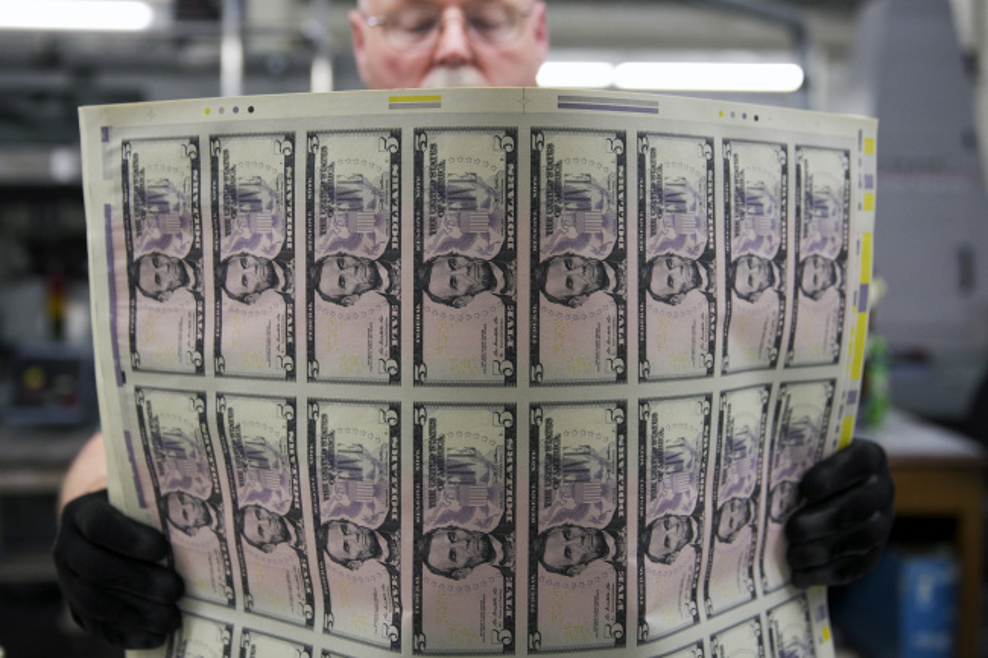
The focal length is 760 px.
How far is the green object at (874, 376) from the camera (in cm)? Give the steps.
Edges: (882, 337), (872, 429)
True span ≈ 26.7 cm
Span in the image = √((882 - 872)² + (429 - 337)²) = 93 px
Depth = focal length × true span / span in the image = 760 × 26.7 / 93 = 218.2 cm
